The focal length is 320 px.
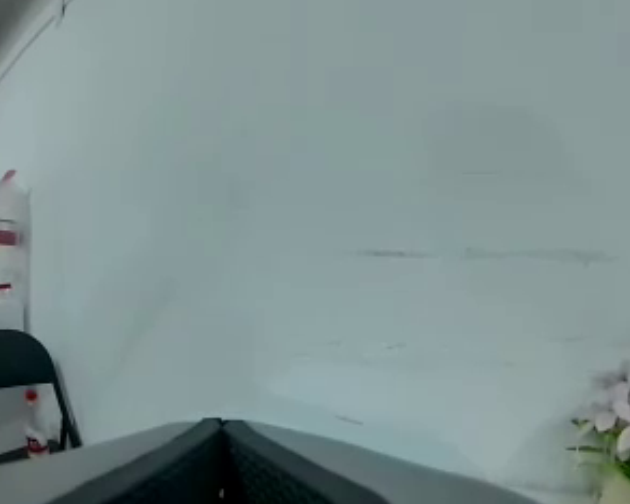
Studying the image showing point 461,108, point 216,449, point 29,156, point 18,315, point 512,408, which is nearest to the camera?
point 216,449

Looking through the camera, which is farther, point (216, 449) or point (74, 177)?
point (74, 177)

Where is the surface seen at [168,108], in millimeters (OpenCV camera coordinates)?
(-307, -324, 641)

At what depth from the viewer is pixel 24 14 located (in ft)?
3.797

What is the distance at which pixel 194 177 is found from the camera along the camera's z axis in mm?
603

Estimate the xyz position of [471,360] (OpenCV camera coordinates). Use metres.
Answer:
(0.211, 0.138, 0.421)

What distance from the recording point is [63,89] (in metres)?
0.853

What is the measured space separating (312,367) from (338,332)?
0.230ft

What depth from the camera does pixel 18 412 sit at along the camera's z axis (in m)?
0.647

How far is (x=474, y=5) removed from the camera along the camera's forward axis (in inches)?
16.87

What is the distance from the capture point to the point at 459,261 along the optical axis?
1.430 feet

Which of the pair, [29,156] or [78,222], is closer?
[78,222]

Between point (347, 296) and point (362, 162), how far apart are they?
0.643 ft

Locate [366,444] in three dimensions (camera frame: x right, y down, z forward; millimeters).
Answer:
(89, 284, 458)

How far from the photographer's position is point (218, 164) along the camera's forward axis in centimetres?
58.3

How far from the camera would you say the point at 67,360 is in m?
0.766

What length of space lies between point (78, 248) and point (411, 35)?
91.8 centimetres

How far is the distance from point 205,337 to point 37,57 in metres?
1.483

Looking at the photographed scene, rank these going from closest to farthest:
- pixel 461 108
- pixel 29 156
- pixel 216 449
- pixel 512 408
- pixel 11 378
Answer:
pixel 216 449 → pixel 512 408 → pixel 461 108 → pixel 11 378 → pixel 29 156

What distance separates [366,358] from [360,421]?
9.7 cm

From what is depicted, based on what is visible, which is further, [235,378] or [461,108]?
[235,378]

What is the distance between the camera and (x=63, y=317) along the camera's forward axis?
2.562ft

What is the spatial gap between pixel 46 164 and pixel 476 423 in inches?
52.69
